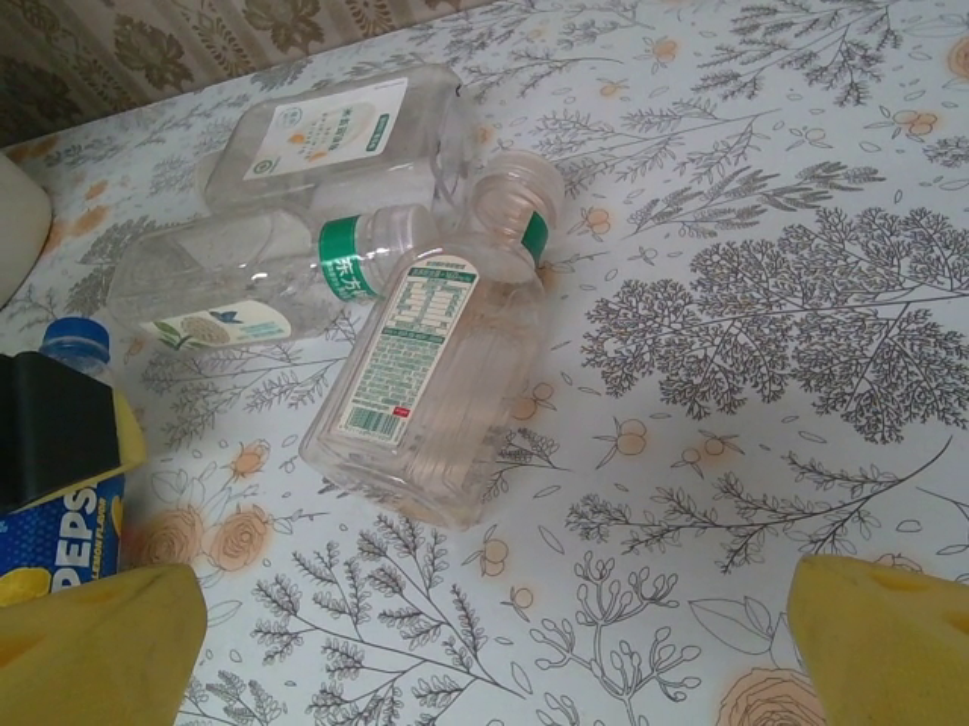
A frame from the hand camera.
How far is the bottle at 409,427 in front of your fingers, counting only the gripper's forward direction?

About 98 millimetres, forward only.

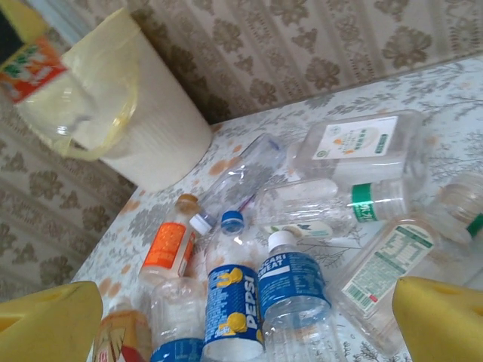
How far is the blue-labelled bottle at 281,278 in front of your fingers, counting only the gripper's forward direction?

About 129 millimetres, forward only.

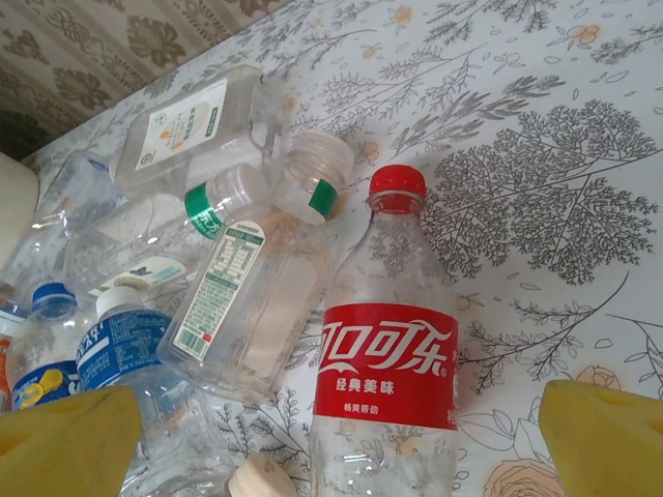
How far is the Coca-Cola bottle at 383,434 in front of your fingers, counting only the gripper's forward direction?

About 38 millimetres, forward only.

